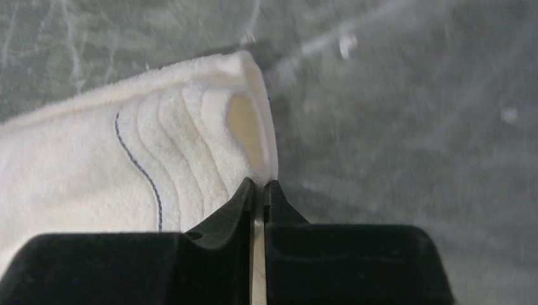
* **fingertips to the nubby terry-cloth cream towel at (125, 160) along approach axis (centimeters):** 2.5
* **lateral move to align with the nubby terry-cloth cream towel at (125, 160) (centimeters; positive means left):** +8.8
